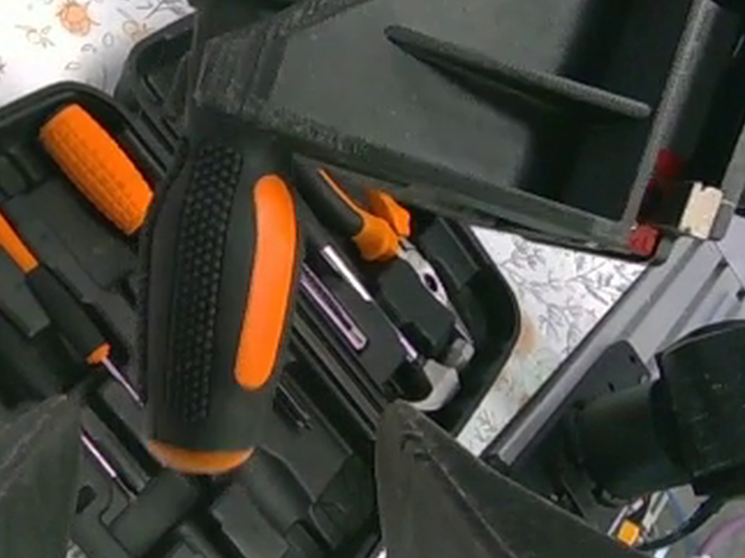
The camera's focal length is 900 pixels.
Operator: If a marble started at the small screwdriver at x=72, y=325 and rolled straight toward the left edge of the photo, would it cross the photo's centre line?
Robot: No.
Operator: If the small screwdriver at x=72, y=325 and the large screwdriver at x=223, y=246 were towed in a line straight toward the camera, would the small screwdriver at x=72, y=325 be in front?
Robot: No.
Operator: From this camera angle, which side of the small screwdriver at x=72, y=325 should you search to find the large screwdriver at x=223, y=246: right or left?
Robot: Right.
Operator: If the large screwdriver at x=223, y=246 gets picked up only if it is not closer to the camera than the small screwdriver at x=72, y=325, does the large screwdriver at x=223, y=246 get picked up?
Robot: No.
